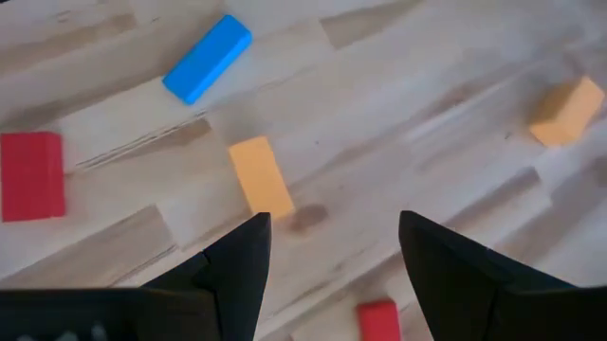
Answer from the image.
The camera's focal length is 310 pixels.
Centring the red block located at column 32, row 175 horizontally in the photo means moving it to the right.
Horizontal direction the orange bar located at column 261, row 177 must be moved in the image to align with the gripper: right.
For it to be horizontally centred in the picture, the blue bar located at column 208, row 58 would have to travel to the right.
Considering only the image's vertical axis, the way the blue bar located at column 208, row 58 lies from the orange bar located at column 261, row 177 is up.
